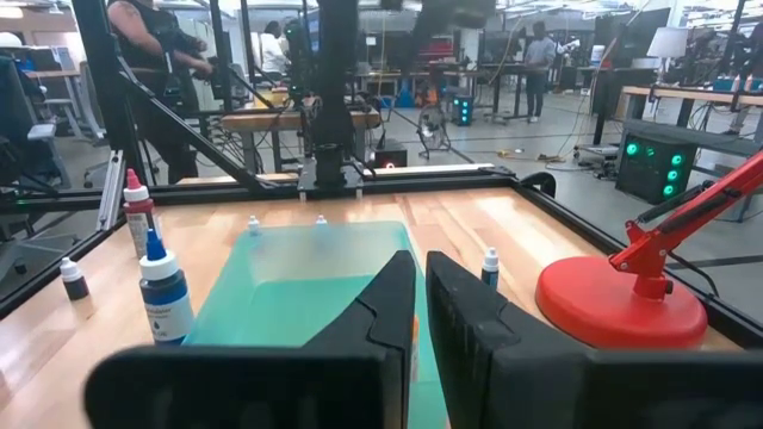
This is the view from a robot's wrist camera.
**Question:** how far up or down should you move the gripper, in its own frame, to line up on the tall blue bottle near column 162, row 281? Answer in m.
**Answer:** The gripper should go 0.086 m down.

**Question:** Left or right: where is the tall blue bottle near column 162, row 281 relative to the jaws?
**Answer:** Easy: left.

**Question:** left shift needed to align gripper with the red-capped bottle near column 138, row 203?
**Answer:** Yes.

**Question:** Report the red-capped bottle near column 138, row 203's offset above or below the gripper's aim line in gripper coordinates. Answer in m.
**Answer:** Shift 0.063 m down.

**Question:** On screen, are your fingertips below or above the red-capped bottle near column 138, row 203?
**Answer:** In the image, the fingertips are below the red-capped bottle near column 138, row 203.

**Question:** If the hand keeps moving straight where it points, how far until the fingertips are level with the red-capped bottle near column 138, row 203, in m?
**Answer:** Approximately 0.254 m.

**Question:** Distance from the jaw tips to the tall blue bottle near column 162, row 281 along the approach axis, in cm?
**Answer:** 14.6 cm in the pointing direction.

